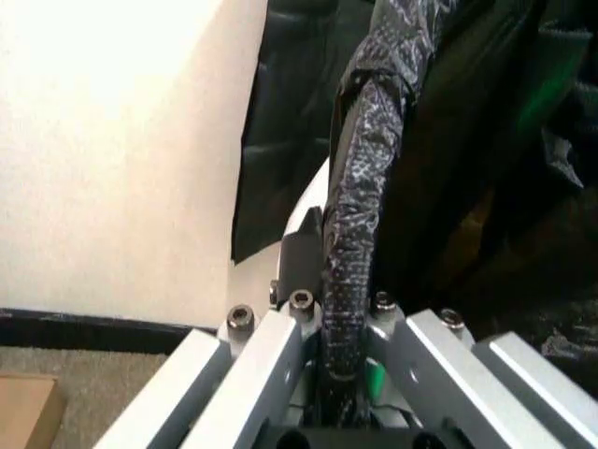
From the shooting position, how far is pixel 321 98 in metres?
0.35

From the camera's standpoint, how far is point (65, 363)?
0.44m

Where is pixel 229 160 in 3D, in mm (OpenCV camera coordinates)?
(-85, -64, 379)

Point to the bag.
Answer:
(360, 179)

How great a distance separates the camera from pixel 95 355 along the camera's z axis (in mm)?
454

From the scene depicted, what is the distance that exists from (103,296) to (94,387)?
99mm

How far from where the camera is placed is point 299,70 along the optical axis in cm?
31.0

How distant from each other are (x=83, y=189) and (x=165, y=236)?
102mm

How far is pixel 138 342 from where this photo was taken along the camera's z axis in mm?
464

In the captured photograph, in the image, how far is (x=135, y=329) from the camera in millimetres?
454

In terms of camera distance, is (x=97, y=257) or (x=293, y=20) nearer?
(x=293, y=20)

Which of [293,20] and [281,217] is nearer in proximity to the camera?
[293,20]

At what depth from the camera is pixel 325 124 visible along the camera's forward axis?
1.199ft

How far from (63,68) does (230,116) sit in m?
0.17

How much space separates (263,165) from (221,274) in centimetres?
16.6

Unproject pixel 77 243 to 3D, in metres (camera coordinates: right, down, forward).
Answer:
(-0.285, 0.015, 0.387)

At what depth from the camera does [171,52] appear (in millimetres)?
319

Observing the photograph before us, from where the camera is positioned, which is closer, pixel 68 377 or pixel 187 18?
pixel 187 18
